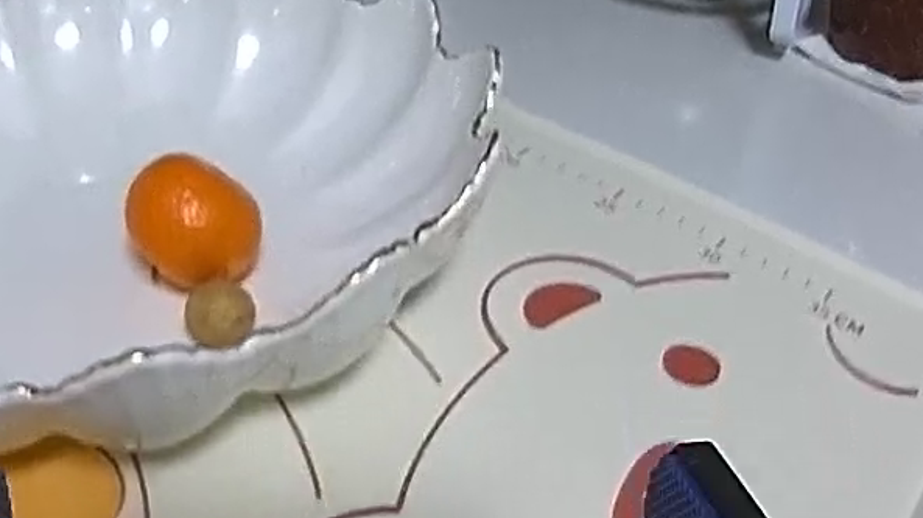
What's the grasp width for the orange at (195, 221) (cm)? Format: JSON
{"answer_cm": 4.8}
